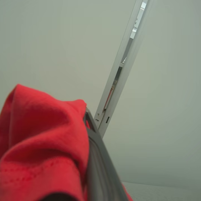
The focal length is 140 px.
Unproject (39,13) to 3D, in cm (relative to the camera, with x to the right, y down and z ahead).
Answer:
(-22.5, -33.1, 47.9)

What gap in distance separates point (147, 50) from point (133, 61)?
8.0 centimetres

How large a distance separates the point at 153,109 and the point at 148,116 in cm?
4.4

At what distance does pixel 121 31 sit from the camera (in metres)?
0.61

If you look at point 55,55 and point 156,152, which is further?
point 156,152

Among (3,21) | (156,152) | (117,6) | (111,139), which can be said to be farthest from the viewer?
(156,152)

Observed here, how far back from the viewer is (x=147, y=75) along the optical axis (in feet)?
2.29

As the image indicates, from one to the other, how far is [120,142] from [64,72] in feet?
1.55

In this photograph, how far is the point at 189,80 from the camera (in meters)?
0.78

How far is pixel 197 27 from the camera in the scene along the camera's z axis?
71.0 centimetres

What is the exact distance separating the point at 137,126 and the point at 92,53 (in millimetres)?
439

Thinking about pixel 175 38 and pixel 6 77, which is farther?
pixel 175 38

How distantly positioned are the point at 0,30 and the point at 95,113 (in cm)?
52.7

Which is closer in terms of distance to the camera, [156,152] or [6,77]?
[6,77]

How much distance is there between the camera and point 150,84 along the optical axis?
71.7 centimetres

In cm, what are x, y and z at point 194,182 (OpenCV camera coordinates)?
(64.0, 56.1, 103.5)

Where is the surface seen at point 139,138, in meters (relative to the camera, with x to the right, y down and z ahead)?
(0.206, 0.207, 0.789)

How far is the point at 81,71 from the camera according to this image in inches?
23.58

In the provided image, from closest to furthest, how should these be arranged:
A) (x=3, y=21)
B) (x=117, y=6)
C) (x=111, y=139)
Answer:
(x=3, y=21)
(x=117, y=6)
(x=111, y=139)

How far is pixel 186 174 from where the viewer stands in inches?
38.72

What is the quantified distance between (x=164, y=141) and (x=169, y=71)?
392mm

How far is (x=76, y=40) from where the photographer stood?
555 millimetres

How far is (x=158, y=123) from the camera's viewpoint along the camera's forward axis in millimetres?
798
